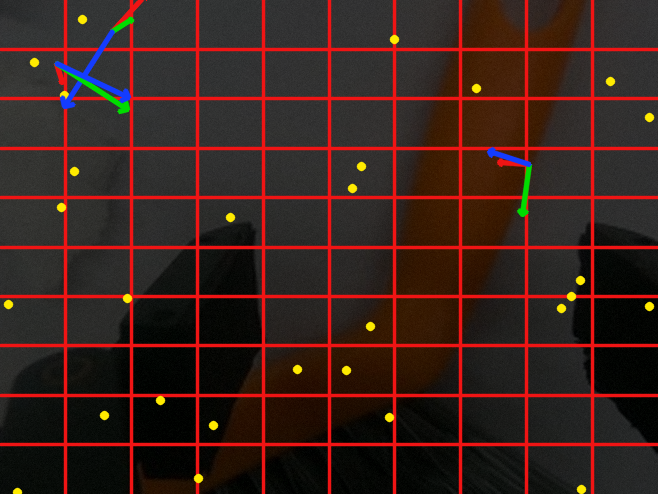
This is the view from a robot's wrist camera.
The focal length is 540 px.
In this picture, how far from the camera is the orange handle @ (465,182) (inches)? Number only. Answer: 4.3
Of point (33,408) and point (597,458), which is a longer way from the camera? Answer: point (597,458)
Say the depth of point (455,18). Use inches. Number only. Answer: 4.9
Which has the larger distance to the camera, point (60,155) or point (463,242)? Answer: point (60,155)
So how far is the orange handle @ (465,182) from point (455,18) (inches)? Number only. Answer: 1.7
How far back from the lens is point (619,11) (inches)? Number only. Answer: 4.7
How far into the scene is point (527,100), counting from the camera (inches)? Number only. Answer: 4.3
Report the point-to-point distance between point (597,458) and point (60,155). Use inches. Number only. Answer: 5.8
